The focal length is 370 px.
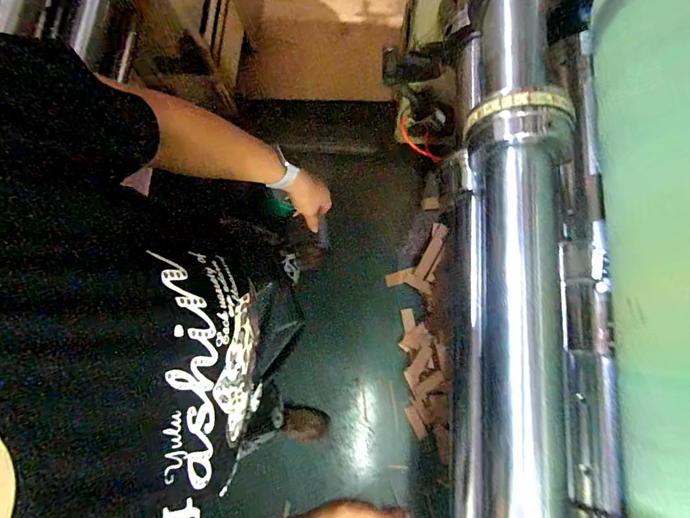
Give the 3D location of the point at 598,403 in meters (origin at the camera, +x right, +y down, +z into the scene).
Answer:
(0.369, 0.209, 0.541)

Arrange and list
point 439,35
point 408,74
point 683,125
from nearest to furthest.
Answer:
point 683,125
point 439,35
point 408,74

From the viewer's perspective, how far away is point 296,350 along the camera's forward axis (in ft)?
4.592

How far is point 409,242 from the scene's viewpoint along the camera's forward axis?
140.0 centimetres

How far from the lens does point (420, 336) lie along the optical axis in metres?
1.352

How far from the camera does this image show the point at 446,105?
3.572 feet

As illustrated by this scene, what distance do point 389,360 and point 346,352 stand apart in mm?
161

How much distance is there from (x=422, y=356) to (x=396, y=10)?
1.483m

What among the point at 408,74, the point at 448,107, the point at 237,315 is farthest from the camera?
the point at 448,107

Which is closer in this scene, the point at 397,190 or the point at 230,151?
the point at 230,151

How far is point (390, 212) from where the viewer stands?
1.401 metres

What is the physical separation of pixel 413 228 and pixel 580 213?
0.775 m

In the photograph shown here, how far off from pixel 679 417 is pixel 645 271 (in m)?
0.198

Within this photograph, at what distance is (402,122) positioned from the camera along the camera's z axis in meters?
1.192

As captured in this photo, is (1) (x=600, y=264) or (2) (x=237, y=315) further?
(1) (x=600, y=264)

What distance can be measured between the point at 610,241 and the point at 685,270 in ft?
0.324

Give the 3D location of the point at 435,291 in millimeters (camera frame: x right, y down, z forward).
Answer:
(332, 120, 1367)

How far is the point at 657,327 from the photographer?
517 millimetres

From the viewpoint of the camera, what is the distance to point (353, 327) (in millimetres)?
1418

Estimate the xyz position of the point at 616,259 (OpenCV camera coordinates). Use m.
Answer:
(0.420, 0.001, 0.576)

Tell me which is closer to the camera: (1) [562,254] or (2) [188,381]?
(2) [188,381]

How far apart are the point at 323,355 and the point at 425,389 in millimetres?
383

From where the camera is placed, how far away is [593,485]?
0.539 meters
